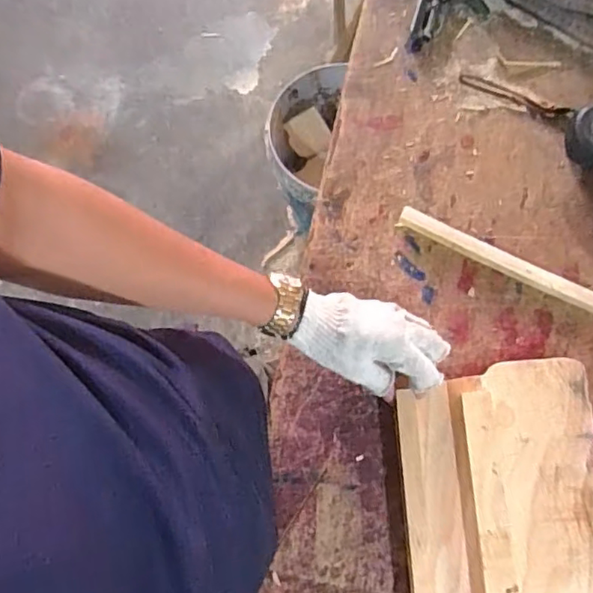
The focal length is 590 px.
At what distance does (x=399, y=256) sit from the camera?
0.622m

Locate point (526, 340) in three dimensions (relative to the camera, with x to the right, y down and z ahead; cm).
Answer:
(23.2, 4.4, 58.7)

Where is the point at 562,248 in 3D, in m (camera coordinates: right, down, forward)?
(0.275, -0.049, 0.607)

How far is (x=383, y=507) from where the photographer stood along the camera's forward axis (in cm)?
55.5

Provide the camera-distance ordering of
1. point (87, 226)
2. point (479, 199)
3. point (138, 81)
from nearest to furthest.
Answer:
point (87, 226) → point (479, 199) → point (138, 81)

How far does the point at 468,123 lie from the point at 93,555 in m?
0.566

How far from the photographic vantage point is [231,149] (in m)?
1.463

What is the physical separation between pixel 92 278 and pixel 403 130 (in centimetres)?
39.2

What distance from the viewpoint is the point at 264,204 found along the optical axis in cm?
142.3

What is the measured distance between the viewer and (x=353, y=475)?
1.853 feet

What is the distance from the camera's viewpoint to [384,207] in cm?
63.9

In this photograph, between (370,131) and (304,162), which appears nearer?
(370,131)

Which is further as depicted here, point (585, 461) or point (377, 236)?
point (377, 236)

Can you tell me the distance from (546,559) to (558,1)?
0.590m

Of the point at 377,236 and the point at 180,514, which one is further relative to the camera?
the point at 377,236

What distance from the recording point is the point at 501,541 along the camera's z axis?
0.511 meters

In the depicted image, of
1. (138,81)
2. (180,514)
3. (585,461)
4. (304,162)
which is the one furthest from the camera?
(138,81)

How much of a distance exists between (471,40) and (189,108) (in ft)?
3.216

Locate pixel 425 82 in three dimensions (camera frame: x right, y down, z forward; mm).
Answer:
(144, -237, 669)

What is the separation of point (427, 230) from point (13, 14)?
1.482 meters

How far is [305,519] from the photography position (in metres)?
0.559

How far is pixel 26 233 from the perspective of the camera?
0.388 m

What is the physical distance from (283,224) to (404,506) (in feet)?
3.100
